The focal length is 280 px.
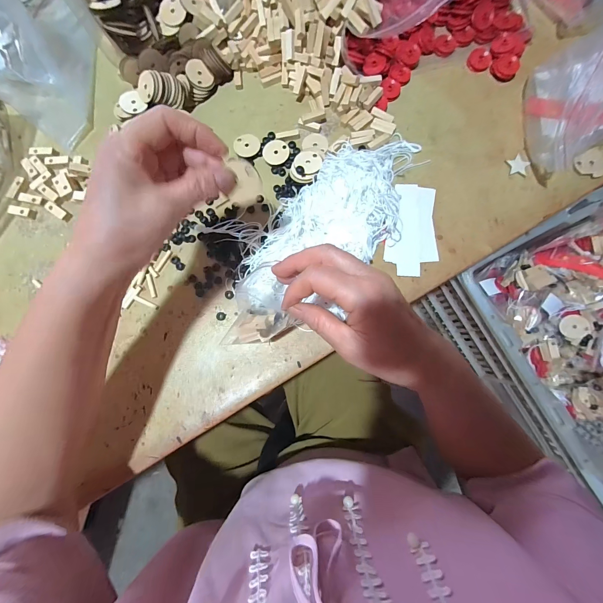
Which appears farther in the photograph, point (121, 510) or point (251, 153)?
point (121, 510)

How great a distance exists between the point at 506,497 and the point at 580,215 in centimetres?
36.2

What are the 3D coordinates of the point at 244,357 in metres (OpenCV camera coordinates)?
(-0.067, 0.065, 0.330)

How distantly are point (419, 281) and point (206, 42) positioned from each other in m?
0.413

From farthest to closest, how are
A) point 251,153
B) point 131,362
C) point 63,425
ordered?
point 251,153 > point 131,362 > point 63,425

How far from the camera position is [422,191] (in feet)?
1.155

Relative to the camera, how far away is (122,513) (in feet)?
3.222

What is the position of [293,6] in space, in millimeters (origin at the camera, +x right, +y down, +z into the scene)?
(-9, -365, 352)

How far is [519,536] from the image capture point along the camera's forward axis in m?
0.212

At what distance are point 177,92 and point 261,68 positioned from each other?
11.6 centimetres

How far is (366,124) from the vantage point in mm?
369

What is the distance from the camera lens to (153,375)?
0.330m

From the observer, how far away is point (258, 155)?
1.221 feet

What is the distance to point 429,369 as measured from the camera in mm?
203

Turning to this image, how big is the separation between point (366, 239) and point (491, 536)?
27.8 centimetres

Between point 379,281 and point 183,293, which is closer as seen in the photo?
point 379,281

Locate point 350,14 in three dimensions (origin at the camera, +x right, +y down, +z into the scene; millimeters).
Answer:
(59, -343, 339)

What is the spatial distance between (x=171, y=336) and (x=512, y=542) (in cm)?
36.2

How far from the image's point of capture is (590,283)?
40.5cm

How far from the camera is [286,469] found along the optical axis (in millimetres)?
355

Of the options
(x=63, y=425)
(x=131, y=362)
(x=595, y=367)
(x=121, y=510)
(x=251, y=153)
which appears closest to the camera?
(x=63, y=425)

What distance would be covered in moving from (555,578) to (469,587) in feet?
0.171

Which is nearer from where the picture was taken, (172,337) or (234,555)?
(234,555)
